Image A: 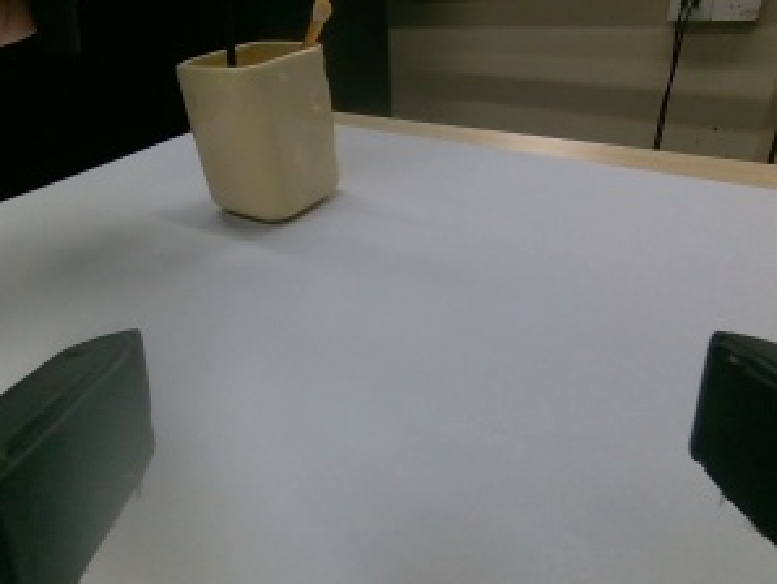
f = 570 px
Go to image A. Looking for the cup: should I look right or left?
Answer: left
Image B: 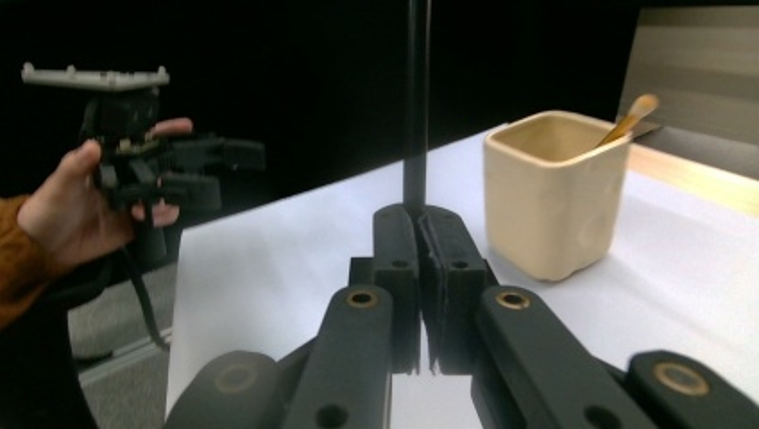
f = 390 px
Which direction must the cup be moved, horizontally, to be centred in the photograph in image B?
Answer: left
